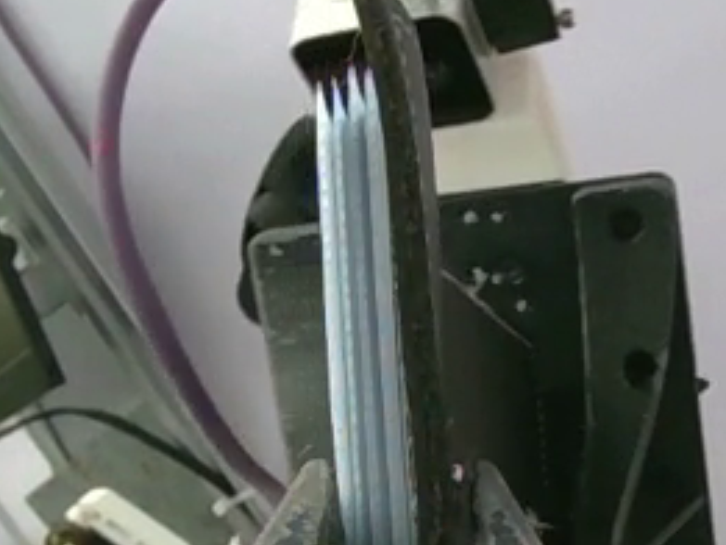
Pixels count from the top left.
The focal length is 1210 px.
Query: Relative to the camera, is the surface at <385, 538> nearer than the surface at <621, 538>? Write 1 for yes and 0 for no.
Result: 1
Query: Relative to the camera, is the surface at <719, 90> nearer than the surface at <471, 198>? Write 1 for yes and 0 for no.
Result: 0
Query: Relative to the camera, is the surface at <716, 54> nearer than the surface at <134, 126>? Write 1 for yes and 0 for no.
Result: 1
